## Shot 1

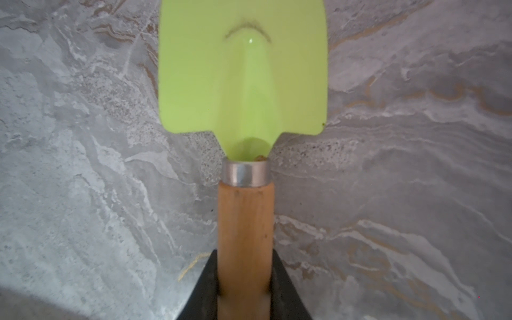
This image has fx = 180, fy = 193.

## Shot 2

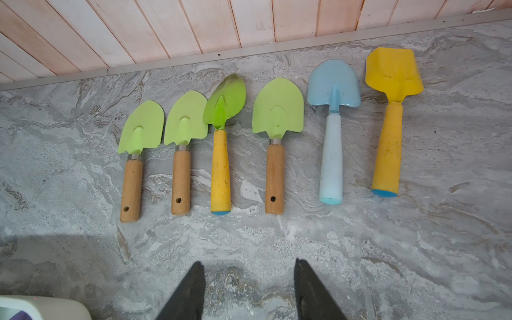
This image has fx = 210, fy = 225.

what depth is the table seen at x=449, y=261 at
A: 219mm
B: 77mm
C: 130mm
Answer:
A
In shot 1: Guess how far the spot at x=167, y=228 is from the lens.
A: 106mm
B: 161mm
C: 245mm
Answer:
A
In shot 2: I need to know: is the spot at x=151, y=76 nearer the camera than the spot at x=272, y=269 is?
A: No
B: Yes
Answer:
A
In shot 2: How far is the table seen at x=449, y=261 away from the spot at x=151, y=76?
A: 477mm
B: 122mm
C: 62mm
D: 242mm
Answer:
A
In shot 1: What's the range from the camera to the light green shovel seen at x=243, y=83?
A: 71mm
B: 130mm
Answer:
A
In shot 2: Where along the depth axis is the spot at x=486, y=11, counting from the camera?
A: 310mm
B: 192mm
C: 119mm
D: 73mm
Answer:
A
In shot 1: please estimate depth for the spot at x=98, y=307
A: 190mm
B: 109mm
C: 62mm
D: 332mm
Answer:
B
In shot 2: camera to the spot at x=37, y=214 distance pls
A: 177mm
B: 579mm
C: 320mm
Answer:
C
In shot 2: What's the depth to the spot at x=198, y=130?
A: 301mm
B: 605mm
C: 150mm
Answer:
A
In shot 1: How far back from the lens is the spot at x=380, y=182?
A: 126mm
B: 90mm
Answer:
B
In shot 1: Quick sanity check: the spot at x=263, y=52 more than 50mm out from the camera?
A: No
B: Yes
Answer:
B
